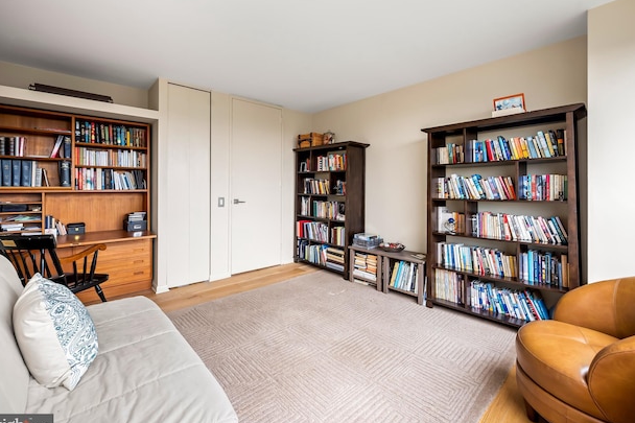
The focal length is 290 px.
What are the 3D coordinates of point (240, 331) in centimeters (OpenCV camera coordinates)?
(-66, 103, 241)

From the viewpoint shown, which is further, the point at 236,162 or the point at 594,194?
the point at 236,162

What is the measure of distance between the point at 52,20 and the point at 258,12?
161 cm

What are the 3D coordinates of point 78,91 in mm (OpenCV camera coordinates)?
(-2535, -1271, 3030)

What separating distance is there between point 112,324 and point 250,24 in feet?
7.60

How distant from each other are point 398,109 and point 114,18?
2993mm

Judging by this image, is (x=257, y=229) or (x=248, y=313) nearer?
(x=248, y=313)

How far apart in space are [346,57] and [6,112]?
11.3 ft

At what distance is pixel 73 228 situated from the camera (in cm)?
321

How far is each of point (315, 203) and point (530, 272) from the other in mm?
2814

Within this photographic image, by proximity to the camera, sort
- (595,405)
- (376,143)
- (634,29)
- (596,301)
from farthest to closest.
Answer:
1. (376,143)
2. (634,29)
3. (596,301)
4. (595,405)

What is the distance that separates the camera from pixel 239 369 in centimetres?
191

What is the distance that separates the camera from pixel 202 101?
3.65 metres

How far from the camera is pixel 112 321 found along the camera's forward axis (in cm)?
161

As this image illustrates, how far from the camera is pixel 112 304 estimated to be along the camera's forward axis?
183 centimetres

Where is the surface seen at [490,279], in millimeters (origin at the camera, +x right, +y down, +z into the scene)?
(1595, 630, 2645)

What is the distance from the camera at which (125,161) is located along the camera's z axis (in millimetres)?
3439

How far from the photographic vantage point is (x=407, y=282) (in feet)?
10.6

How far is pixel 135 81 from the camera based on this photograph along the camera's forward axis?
11.3ft

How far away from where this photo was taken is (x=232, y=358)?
6.65ft

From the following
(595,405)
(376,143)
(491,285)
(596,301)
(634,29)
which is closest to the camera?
(595,405)

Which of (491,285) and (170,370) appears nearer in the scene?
(170,370)

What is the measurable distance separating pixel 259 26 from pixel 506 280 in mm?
2991
